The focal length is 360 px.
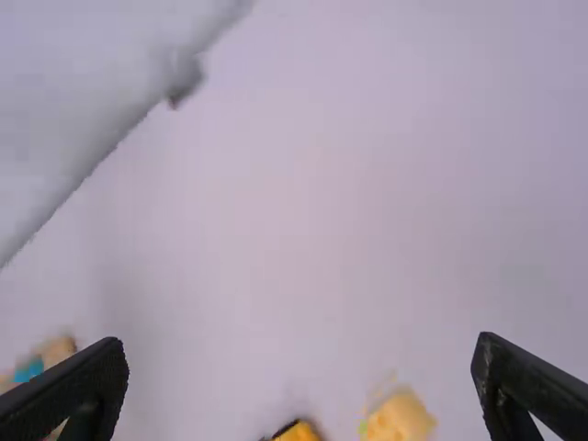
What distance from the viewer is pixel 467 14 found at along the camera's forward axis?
0.26 metres

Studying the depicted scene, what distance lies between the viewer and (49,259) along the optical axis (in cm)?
58.9

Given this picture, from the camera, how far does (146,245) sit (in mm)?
452

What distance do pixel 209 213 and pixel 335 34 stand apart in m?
0.22

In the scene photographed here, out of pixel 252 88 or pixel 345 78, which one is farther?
pixel 252 88

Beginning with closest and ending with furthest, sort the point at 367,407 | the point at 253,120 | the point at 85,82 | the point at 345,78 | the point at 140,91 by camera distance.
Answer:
the point at 367,407, the point at 345,78, the point at 253,120, the point at 85,82, the point at 140,91

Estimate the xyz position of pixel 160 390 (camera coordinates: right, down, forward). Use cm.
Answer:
(-16.0, 19.7, 42.5)

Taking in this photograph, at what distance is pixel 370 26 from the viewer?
0.995 ft

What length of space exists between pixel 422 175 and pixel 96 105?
1.334 ft

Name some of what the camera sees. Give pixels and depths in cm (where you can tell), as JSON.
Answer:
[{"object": "block", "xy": [401, 419], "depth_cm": 27.4}, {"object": "car", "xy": [299, 432]}]

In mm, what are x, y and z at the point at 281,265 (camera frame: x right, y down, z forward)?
(-13, 38, 340)

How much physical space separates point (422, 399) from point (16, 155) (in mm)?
562

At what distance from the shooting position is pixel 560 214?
22.7cm

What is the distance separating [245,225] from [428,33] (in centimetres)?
23.2

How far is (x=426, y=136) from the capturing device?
27.4 cm

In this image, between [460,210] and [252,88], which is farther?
[252,88]

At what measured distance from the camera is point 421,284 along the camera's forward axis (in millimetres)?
271

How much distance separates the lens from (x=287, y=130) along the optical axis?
1.129ft
